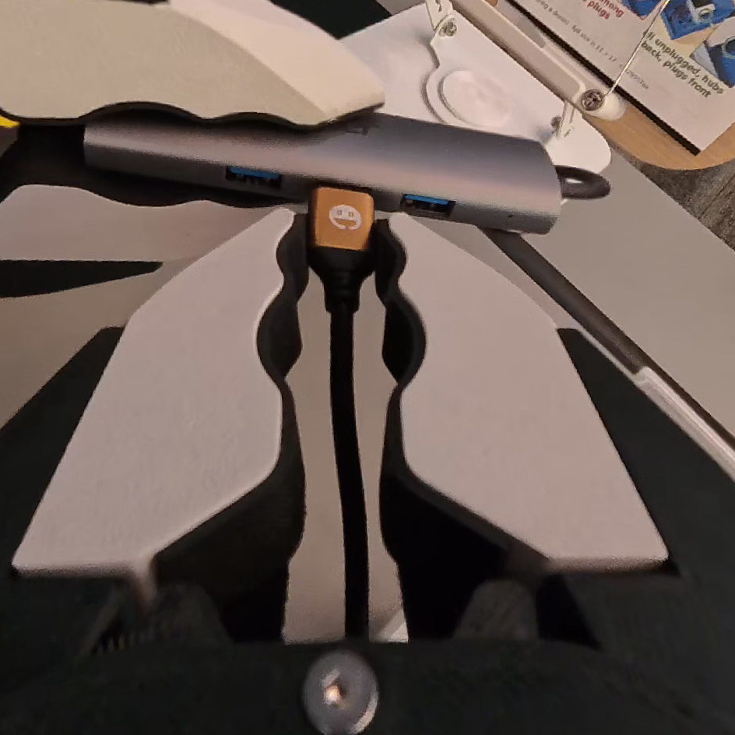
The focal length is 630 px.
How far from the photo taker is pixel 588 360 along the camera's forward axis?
0.092 meters

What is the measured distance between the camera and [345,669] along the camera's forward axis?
0.058 m

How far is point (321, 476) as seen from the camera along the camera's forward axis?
0.357 metres

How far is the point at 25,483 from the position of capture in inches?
2.92

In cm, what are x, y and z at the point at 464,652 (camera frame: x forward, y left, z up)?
(5.8, -0.8, -2.3)

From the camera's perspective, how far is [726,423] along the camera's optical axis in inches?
17.58

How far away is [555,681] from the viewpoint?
0.057 m

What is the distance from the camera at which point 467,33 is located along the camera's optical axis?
0.528 meters

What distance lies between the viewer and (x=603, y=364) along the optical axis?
0.299 ft

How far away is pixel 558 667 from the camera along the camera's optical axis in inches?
2.26
